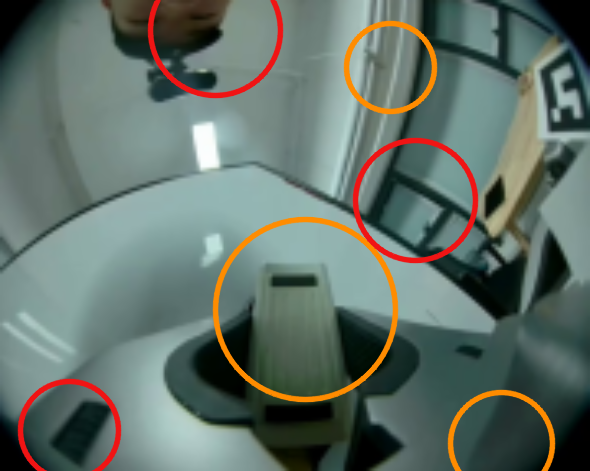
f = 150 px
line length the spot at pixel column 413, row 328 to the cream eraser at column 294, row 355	142 mm
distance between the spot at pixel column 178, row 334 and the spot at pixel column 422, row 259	306 mm
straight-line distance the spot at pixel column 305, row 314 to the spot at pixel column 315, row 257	89 mm
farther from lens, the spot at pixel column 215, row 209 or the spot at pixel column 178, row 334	The spot at pixel column 215, row 209
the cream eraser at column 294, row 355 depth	67 mm
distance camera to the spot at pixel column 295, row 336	73 mm
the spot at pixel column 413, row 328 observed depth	120 mm
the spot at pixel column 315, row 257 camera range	166 mm
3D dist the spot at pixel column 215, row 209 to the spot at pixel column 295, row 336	208 mm
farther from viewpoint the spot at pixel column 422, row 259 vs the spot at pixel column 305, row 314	The spot at pixel column 422, row 259
